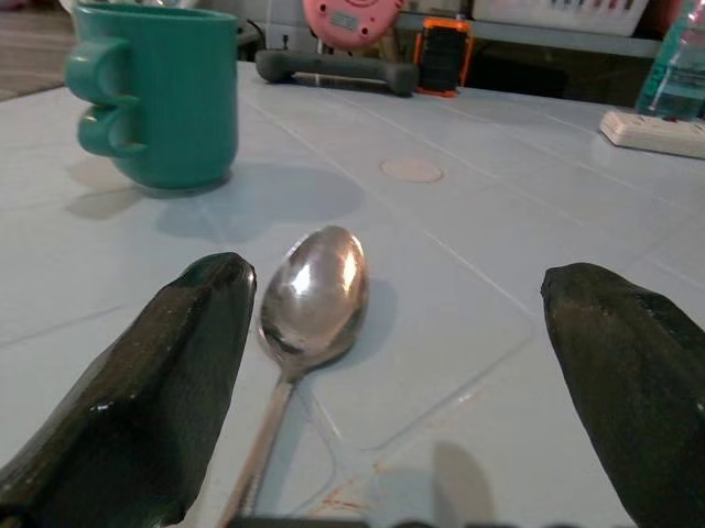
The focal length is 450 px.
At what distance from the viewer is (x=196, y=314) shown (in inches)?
2.73

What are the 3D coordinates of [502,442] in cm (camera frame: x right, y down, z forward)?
(4.7, 5.9, 13.8)

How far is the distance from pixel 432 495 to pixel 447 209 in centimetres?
18.6

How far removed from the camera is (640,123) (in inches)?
17.43

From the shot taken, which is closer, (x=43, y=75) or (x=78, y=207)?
(x=78, y=207)

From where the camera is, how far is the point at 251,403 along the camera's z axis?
14.0 centimetres

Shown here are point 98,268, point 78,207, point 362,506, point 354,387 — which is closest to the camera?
point 362,506

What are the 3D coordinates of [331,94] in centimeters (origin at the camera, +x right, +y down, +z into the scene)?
(-2.6, -19.1, 51.5)

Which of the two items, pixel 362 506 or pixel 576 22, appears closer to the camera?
pixel 362 506

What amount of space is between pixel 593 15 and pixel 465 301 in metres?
0.56

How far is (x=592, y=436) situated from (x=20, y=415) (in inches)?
5.92

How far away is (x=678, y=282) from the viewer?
23.0 centimetres

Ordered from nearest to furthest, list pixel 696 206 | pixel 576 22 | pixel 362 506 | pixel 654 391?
pixel 654 391 < pixel 362 506 < pixel 696 206 < pixel 576 22

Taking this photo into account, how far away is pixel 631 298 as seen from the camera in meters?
0.08

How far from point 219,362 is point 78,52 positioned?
17.9 cm

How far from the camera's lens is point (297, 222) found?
0.24 meters

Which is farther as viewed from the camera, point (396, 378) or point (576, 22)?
point (576, 22)

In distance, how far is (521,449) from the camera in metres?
0.14

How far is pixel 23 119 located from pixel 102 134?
21.5 centimetres

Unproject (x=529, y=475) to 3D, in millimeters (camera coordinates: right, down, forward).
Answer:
(52, 65, 130)

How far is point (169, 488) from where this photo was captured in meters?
0.06

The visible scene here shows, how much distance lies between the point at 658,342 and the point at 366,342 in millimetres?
114

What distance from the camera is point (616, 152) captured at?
42.9cm
